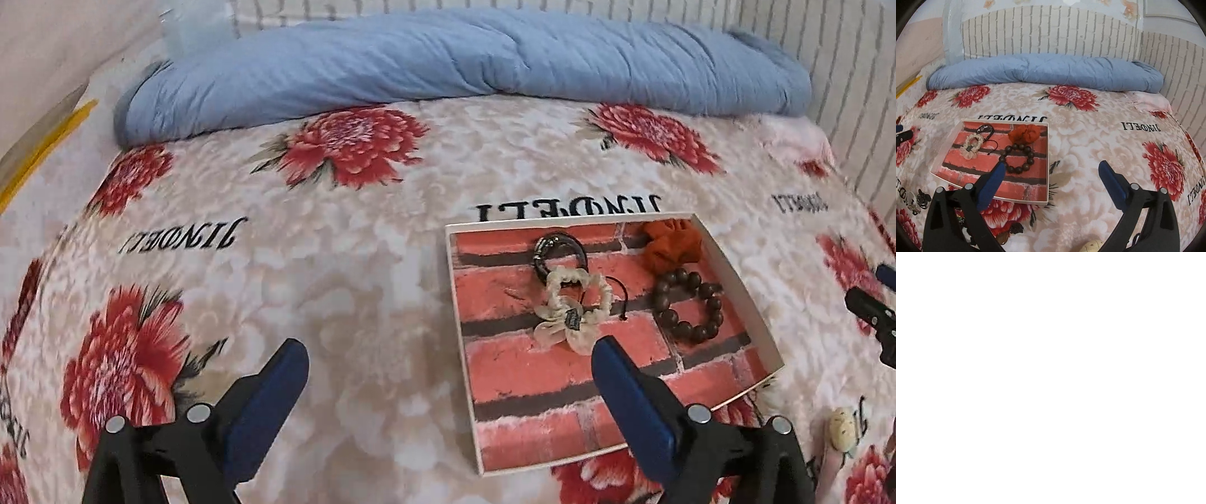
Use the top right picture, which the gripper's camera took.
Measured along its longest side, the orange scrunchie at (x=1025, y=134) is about 9 centimetres.
